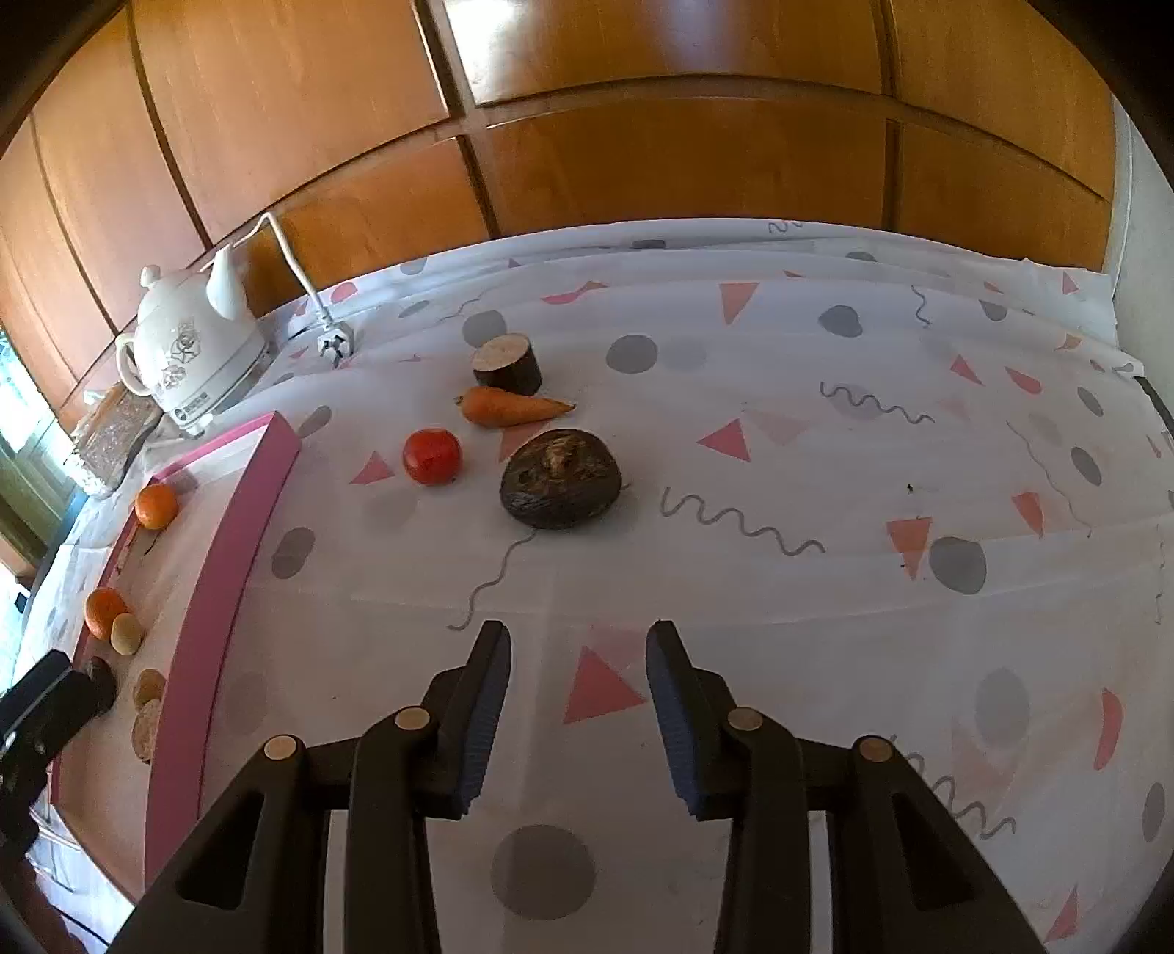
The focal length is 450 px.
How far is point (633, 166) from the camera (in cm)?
31.0
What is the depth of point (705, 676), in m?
0.092
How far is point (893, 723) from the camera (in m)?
0.109
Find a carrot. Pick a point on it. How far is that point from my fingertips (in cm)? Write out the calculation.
Where the fingertips would meet: pixel (579, 635), depth: about 12.9 cm
Carrot: pixel (483, 405), depth: about 22.5 cm
Ahead = object depth - fingertip depth = 22.5 - 12.9 = 9.6 cm
Right of the fingertips: about -4.9 cm
Down from the fingertips: about -9.1 cm
Straight-line distance = sqrt(ahead^2 + right^2 + down^2) = sqrt(9.6^2 + (-4.9)^2 + (-9.1)^2) = 14.1 cm
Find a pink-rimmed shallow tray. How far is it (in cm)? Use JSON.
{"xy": [205, 561], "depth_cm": 16.5}
